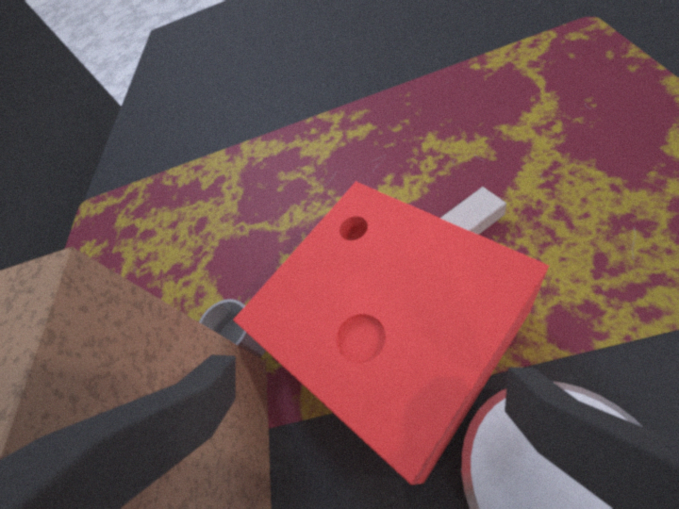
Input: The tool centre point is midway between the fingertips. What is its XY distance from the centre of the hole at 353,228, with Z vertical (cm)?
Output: 10.1 cm
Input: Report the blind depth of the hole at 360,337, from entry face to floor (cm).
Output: 0.4 cm
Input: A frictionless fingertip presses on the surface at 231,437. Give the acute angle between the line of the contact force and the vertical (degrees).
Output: 90 deg
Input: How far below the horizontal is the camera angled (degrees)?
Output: 55 deg
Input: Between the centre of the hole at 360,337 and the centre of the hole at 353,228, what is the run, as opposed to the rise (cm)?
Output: 7.0 cm
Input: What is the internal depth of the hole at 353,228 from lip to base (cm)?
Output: 1.6 cm
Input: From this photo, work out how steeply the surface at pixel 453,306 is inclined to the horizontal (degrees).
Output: 0 deg
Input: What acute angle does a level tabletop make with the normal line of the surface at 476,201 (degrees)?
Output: 90 deg
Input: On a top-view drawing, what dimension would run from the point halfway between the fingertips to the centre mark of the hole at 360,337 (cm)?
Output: 3.3 cm
